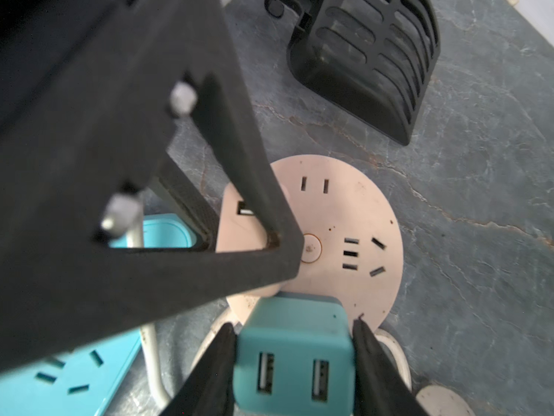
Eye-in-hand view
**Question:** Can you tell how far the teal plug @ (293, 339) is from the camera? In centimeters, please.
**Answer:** 8.4 centimeters

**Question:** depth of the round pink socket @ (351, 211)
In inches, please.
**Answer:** 5.0 inches

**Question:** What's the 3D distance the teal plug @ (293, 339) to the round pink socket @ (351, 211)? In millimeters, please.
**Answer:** 67 millimeters

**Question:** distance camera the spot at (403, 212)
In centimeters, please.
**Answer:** 18.6 centimeters

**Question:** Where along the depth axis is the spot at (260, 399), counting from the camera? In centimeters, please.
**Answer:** 8.2 centimeters

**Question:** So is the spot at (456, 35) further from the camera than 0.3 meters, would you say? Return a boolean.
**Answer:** false

